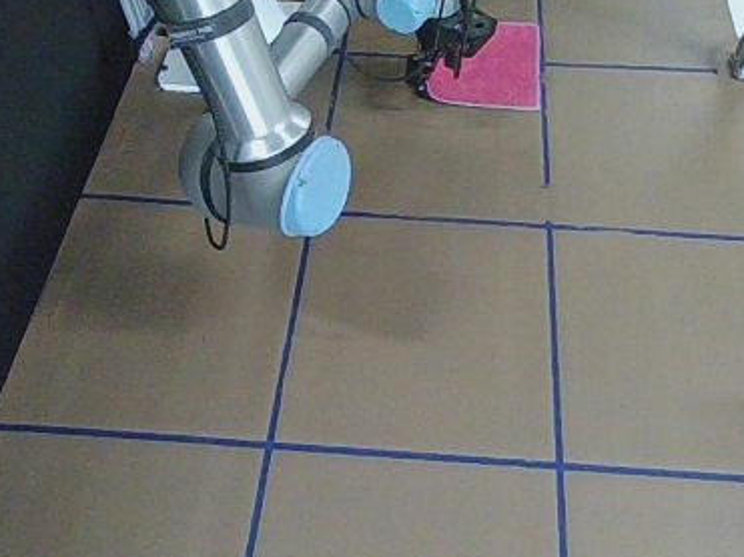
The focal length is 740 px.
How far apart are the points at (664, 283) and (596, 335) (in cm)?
15.4
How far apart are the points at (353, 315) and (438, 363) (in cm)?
15.1
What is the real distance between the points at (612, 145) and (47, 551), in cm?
108.8
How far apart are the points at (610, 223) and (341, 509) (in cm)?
63.4
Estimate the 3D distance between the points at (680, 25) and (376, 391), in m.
1.016
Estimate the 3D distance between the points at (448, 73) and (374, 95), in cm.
15.3
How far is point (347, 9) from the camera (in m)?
1.104
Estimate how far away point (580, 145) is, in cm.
134.2
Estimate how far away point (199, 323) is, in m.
1.127
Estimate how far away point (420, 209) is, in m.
1.255
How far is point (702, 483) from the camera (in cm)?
99.0
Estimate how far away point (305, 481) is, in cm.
99.5
